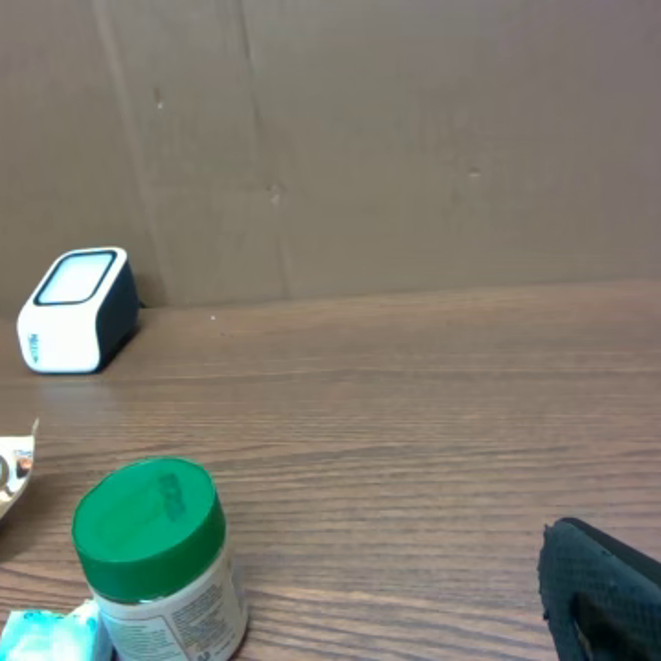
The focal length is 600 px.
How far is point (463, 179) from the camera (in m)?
0.56
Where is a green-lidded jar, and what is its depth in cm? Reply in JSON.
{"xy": [149, 516], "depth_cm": 25.8}
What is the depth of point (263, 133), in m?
0.58
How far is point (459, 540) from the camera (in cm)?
32.0
